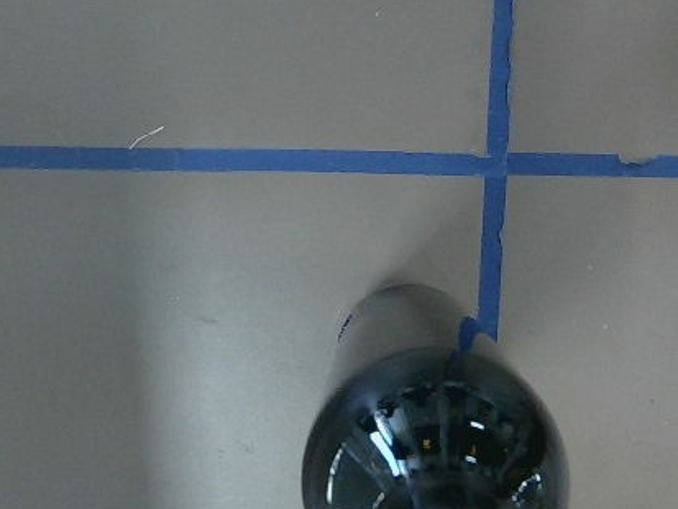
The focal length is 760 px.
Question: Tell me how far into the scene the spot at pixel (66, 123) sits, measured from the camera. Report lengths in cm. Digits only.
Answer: 34.5

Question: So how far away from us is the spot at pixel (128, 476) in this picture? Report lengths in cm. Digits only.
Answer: 36.3

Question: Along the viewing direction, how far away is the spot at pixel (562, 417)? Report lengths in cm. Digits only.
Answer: 35.0

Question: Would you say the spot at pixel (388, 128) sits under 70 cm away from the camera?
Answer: yes

